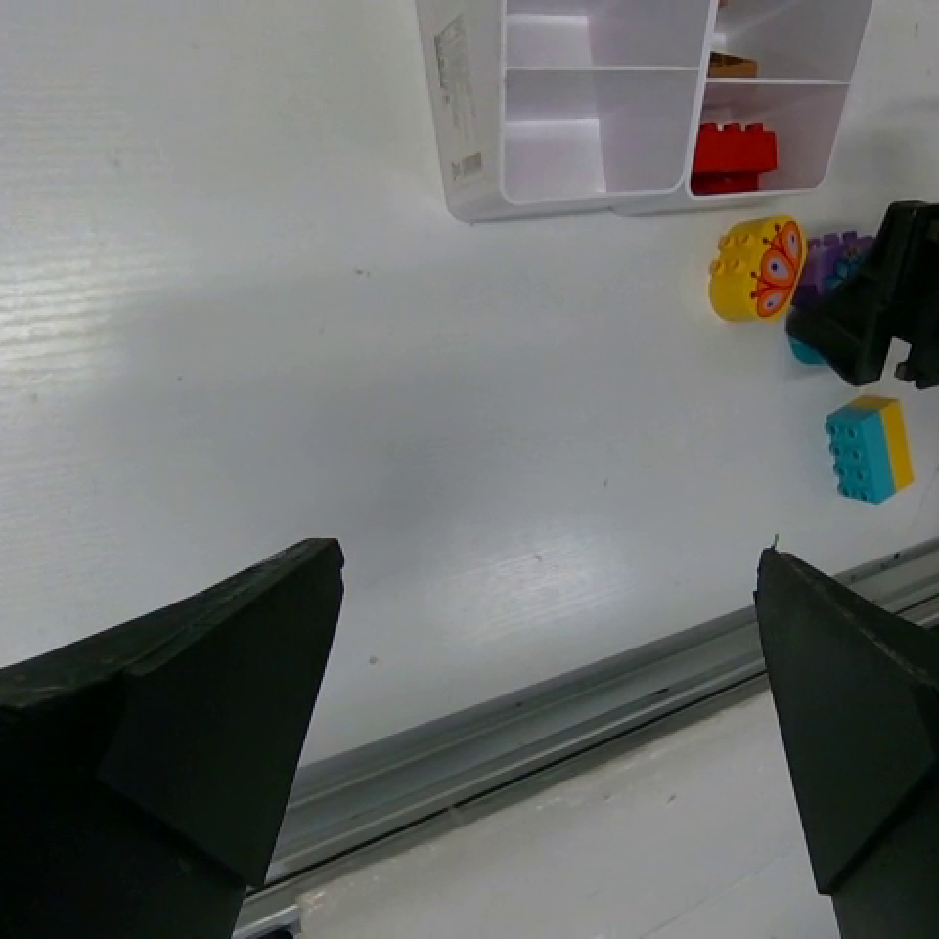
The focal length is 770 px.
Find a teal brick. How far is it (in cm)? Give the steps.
Pixel: (855, 429)
Edge pixels: (849, 406), (871, 502)
Apparent size = sqrt((871 - 849)**2 + (502 - 406)**2) = 98 px
Physical size ~ 6.8 cm
Distance = focal length * physical size / apparent size = 770 * 6.8 / 98 = 53.4 cm
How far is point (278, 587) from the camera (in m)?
0.120
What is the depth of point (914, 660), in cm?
8.8
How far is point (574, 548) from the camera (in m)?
0.447
